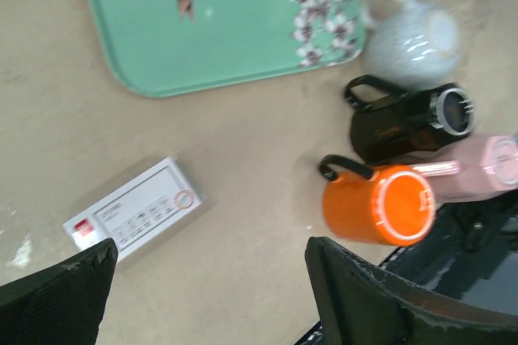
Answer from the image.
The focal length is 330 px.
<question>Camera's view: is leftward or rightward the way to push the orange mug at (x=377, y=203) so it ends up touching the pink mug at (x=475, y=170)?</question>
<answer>rightward</answer>
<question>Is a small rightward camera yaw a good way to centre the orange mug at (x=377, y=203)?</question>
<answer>yes</answer>
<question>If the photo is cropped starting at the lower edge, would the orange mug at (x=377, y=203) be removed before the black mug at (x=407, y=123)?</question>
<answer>yes</answer>
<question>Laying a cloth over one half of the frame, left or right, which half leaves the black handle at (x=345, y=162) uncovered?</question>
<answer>left</answer>
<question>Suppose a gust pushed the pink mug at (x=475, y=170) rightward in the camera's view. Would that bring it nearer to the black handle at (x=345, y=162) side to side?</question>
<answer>no</answer>
